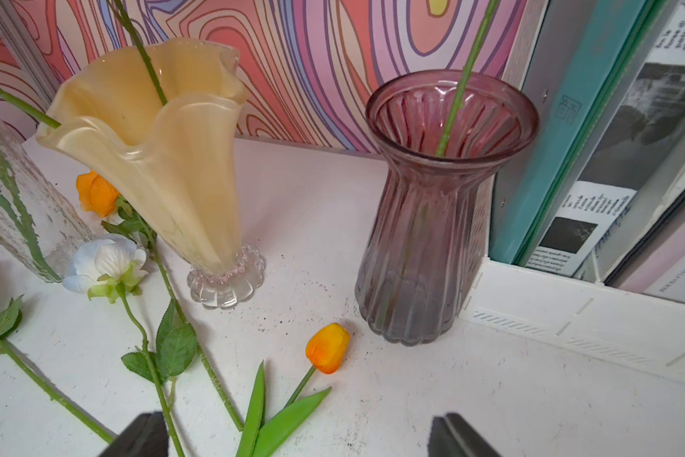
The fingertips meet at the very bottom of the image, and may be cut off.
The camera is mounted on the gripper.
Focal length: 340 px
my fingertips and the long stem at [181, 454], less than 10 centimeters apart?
no
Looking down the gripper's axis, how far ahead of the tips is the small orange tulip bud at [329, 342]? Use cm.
18.6 centimeters
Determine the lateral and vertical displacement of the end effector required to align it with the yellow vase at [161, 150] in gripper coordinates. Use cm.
9.3 centimeters to the left, 3.9 centimeters up
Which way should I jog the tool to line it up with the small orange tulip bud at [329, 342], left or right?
right
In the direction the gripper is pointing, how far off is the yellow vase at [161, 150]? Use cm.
15.4 centimeters
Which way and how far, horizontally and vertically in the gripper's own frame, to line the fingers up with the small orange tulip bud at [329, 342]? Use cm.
2.1 centimeters to the right, 13.8 centimeters down
